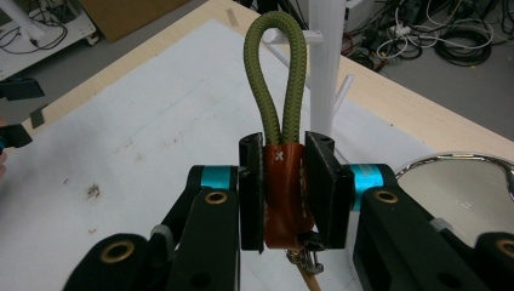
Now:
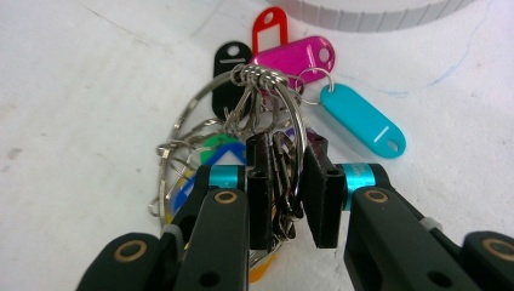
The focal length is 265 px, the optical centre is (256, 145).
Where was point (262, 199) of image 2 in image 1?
on the gripper
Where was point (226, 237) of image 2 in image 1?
on the gripper
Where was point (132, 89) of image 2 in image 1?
out of view
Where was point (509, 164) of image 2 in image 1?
out of view
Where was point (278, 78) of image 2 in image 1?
out of view
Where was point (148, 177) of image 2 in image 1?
out of view
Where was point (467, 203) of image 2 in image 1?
out of view
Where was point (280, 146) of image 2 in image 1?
moved
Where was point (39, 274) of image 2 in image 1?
out of view
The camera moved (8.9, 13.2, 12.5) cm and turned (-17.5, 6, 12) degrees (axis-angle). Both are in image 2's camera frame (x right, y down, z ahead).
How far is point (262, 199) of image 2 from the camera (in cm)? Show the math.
Same point in image 1: it moves with the camera, so can't triangulate
Estimated depth ≈ 7.9 cm
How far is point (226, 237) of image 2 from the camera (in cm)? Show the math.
Same point in image 1: it moves with the camera, so can't triangulate
Estimated depth ≈ 5.6 cm
